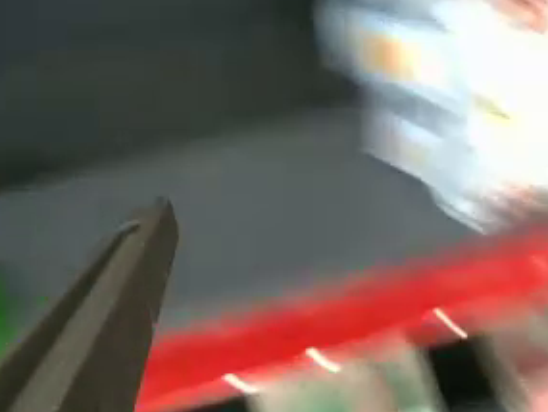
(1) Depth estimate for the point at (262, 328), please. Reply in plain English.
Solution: The point at (262, 328) lies at roughly 13.0 inches from the camera.
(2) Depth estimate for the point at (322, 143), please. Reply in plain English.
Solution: The point at (322, 143) lies at roughly 16.5 inches from the camera.
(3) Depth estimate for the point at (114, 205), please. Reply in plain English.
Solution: The point at (114, 205) lies at roughly 16.4 inches from the camera.
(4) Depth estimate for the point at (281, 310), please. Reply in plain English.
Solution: The point at (281, 310) lies at roughly 12.9 inches from the camera.
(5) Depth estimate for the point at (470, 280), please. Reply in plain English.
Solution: The point at (470, 280) lies at roughly 12.5 inches from the camera.
